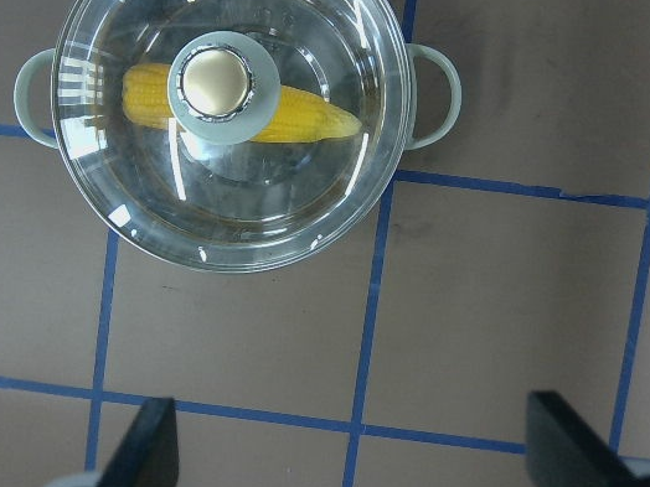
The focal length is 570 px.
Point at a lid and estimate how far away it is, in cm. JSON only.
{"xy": [233, 79], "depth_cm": 32.3}
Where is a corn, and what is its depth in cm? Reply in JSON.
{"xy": [305, 119], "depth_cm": 42.8}
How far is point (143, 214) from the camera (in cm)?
40.1
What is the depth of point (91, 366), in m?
0.536
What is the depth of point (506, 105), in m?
0.507
